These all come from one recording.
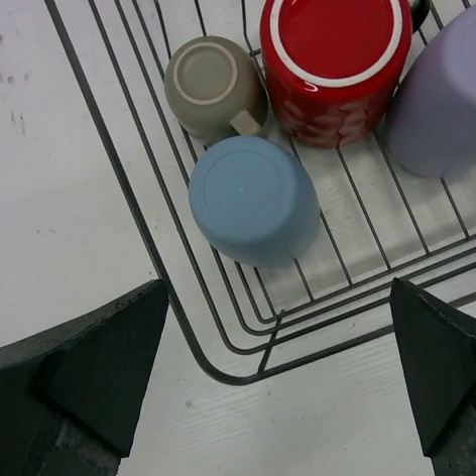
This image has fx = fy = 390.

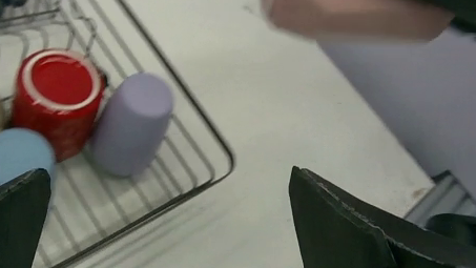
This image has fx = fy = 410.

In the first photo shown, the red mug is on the right.
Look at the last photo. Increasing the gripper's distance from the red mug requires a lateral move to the right.
